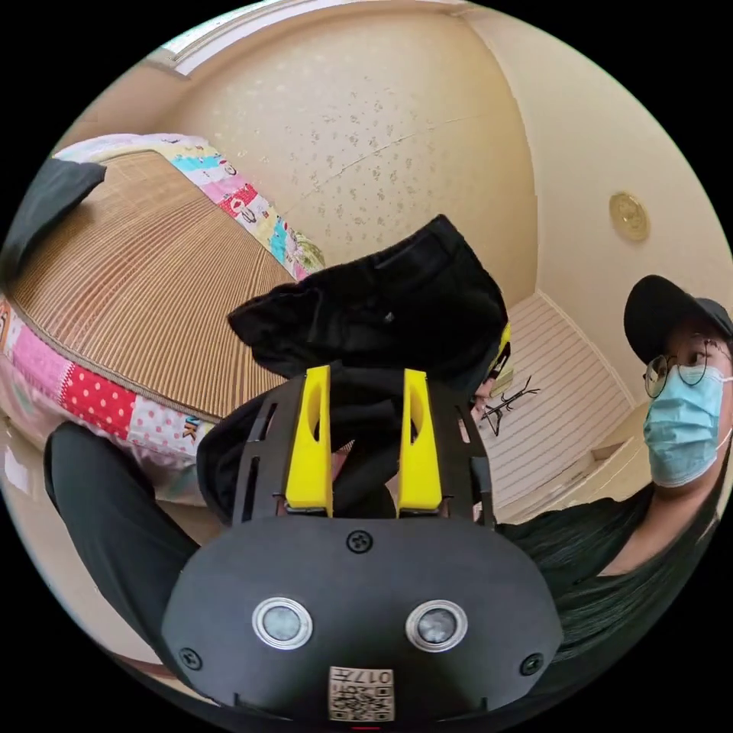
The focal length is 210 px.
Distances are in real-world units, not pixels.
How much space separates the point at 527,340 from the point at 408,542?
3.615 m

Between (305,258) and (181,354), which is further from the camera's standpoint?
(305,258)

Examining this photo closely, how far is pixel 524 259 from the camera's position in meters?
2.288

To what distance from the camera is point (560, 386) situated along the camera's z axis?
2.273 meters

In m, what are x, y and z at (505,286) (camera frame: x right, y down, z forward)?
(1.962, -1.283, 2.621)

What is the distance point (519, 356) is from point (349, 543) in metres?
3.480

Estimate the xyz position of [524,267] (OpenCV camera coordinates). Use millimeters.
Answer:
(2199, -1540, 2402)

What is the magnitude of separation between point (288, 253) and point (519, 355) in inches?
124.55

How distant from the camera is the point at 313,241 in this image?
1643mm

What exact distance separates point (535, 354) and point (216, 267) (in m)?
3.567

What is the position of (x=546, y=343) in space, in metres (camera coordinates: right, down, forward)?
(2.606, -0.463, 2.558)

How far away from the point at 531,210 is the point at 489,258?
0.870 m

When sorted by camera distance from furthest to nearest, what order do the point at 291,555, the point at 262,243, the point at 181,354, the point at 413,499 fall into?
1. the point at 262,243
2. the point at 181,354
3. the point at 413,499
4. the point at 291,555

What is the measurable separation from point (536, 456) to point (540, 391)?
2.880ft

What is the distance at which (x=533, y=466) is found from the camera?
7.149ft

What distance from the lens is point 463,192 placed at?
1.525 metres

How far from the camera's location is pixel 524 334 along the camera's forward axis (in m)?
2.784

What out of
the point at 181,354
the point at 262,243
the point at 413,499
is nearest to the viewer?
the point at 413,499

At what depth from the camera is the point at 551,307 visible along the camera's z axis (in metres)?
2.655

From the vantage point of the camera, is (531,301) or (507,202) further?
(531,301)

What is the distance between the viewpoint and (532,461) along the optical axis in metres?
2.201

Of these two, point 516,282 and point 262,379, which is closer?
point 262,379

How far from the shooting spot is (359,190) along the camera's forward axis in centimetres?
140.0
